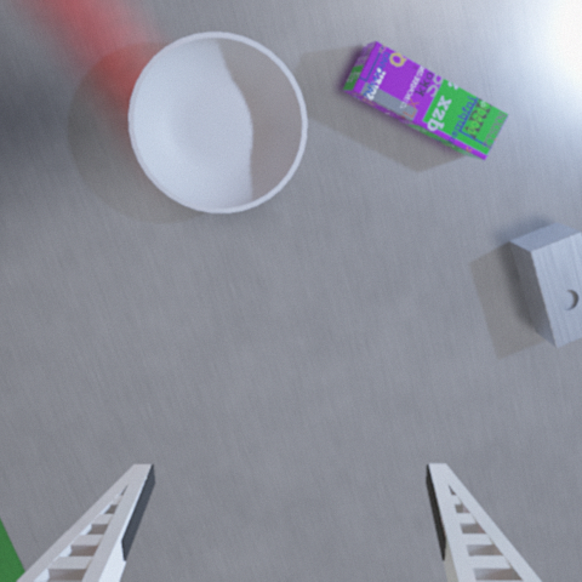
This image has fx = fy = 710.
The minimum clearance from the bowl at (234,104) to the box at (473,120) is 2.9 cm.
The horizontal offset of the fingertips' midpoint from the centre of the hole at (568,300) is 22.2 cm.
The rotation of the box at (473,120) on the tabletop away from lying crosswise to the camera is 26°.
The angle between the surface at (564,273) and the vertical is 90°.
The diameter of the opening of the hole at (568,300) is 1.5 cm.
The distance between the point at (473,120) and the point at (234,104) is 15.1 cm.
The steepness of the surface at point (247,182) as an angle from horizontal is 43°.
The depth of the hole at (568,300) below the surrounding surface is 0.3 cm.
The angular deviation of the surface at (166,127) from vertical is 63°.
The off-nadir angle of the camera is 16°.
